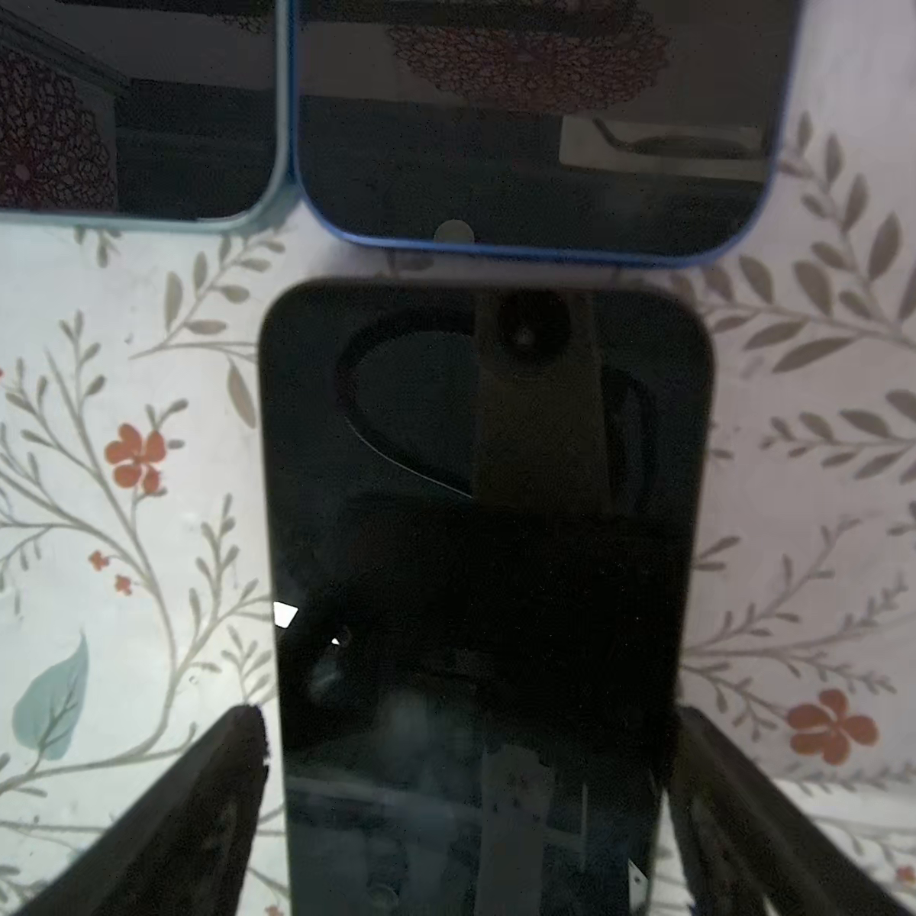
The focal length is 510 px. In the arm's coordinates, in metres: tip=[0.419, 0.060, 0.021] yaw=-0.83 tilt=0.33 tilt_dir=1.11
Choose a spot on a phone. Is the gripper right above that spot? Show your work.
Phone: at (527, 128)
Where the gripper would land: (458, 736)
Gap right in the picture ≈ 0.011 m
Gap up in the picture ≈ 0.095 m
Picture right, in the arm's axes = (cos(yaw), sin(yaw)) = (cos(-0.83), sin(-0.83)) = (0.675, -0.738)
Picture up, in the arm's axes = (-sin(yaw), cos(yaw)) = (0.738, 0.675)
Move = gap right × picture right + gap up × picture up = 0.011 × (0.675, -0.738) + 0.095 × (0.738, 0.675) = (0.078, 0.056) m
Goal = tip + move = (0.419, 0.060) + (0.078, 0.056) = (0.497, 0.116) m
Distance to move = √(0.078² + 0.056²) = 0.096 m
Lined up (within 0.02 m)? 0.096 ≥ 0.02, so no
